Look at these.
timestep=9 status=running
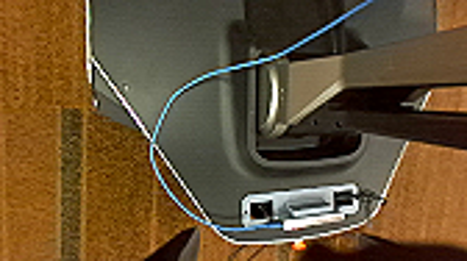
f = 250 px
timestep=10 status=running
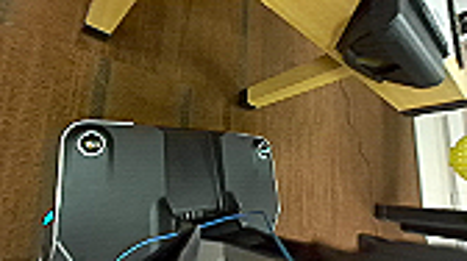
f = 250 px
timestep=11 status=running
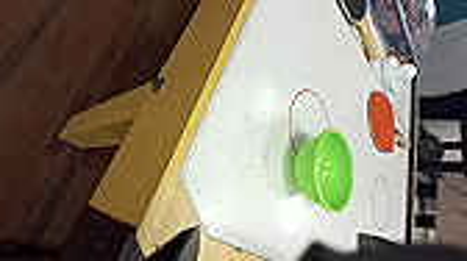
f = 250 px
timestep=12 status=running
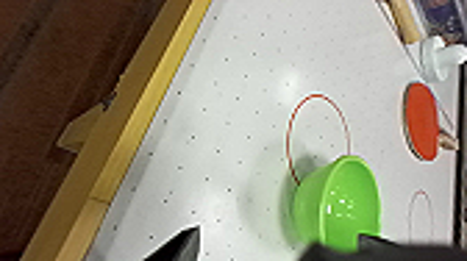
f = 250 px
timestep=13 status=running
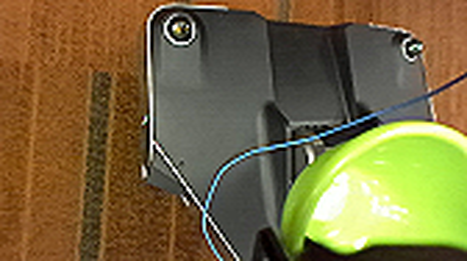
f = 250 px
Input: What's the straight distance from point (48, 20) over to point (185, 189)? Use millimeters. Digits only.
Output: 583
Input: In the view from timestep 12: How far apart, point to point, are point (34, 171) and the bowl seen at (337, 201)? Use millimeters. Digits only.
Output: 858
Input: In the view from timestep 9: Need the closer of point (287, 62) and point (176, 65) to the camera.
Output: point (287, 62)
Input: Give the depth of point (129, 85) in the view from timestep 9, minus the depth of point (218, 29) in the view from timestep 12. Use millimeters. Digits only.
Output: 137
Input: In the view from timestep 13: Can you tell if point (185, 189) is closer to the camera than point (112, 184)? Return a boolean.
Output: True
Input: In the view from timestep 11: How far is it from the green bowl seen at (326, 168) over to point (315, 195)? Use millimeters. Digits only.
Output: 81
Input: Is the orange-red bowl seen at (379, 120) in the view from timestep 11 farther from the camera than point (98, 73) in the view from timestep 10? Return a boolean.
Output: False
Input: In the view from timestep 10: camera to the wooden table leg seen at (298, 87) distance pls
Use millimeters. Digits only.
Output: 976
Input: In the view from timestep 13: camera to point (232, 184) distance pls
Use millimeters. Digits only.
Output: 426
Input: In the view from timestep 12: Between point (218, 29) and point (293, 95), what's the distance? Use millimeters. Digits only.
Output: 108
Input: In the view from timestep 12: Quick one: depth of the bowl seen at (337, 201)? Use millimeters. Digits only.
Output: 276
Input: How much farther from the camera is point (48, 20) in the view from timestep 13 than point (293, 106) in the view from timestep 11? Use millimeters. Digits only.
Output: 258
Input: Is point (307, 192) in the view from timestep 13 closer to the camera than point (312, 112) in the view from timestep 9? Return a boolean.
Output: True
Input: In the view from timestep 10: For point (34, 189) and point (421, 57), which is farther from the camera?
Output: point (34, 189)
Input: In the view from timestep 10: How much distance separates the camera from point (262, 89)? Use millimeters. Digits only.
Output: 1093
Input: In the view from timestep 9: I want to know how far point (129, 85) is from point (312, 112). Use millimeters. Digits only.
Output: 254
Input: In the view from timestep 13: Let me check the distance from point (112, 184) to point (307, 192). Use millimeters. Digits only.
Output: 648
